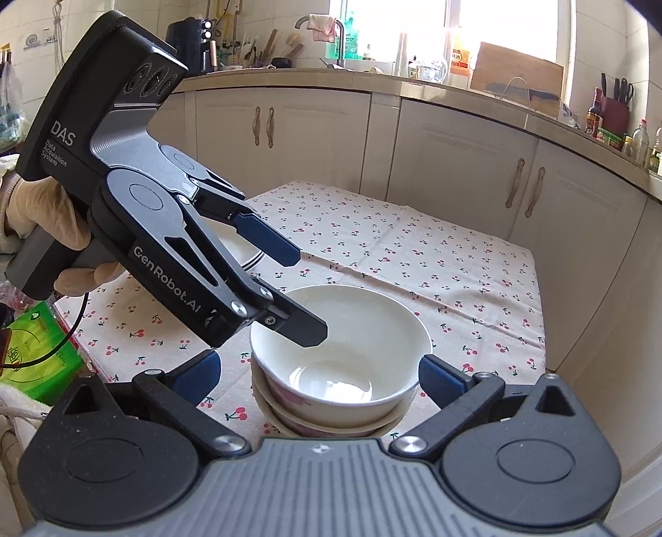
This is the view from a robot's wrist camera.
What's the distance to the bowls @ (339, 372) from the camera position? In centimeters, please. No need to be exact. The bowls @ (339, 372) sits about 19 centimeters away.
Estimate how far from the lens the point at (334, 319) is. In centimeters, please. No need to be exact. Somewhere near 21 centimeters.
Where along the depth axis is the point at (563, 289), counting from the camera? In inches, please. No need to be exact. That's 28 inches.
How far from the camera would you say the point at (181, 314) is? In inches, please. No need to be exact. Estimated at 4 inches.
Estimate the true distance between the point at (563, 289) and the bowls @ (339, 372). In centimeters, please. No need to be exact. It's about 87 centimeters.
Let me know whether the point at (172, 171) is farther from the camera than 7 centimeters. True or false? True.
